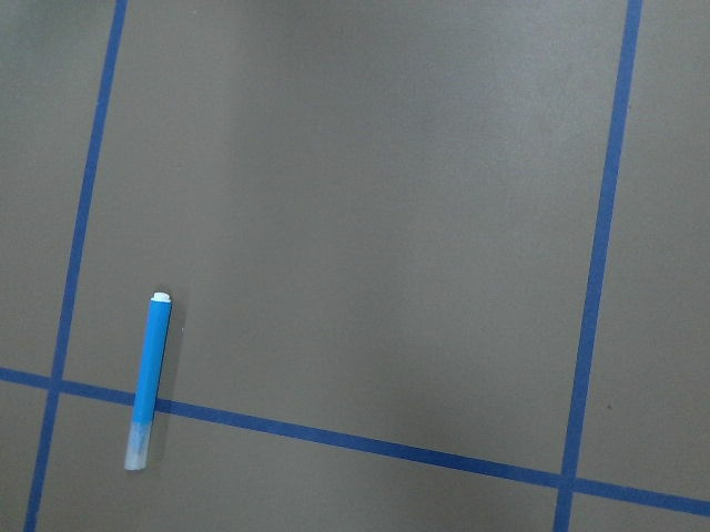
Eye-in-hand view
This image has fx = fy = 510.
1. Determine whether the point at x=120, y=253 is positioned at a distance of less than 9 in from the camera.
Nope
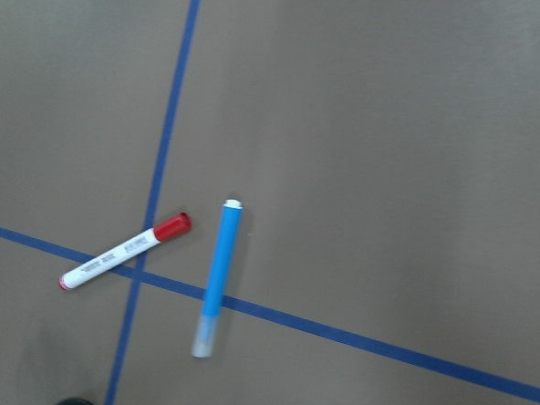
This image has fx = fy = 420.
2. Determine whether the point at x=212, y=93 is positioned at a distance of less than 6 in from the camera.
Nope
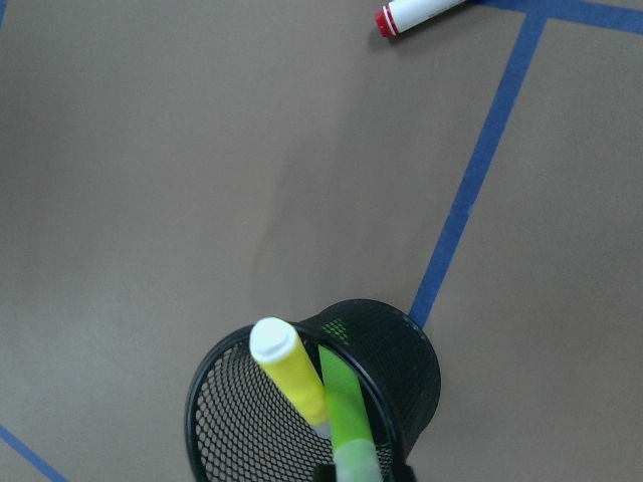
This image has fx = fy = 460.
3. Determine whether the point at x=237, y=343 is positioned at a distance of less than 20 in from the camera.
Yep
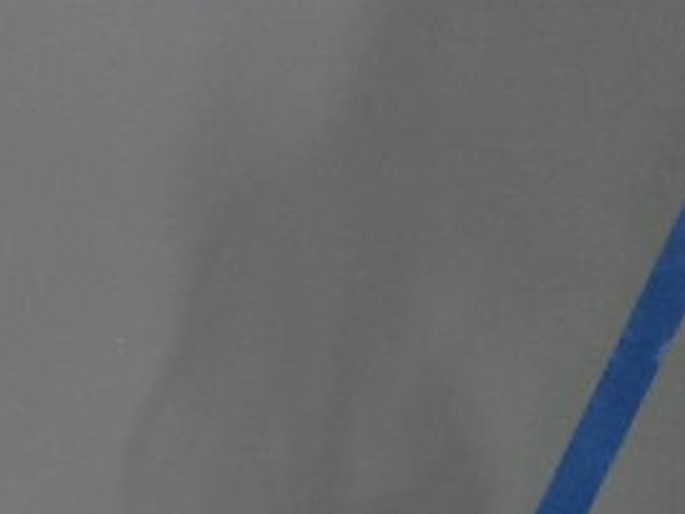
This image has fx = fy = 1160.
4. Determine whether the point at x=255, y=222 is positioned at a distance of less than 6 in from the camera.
Nope
